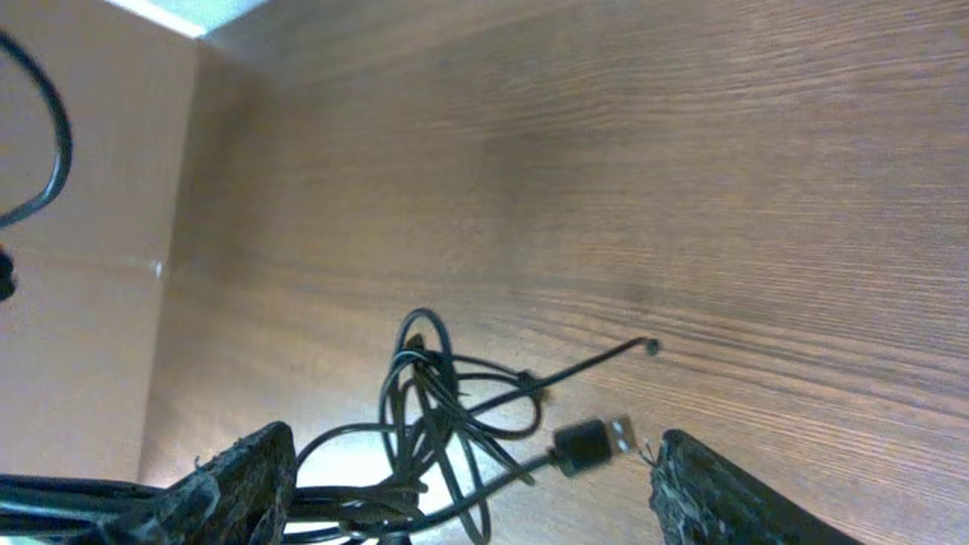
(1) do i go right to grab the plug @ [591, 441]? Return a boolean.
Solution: True
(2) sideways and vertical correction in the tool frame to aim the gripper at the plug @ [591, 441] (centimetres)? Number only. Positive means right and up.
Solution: 7.8, -18.5
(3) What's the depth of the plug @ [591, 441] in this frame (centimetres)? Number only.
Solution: 35.1
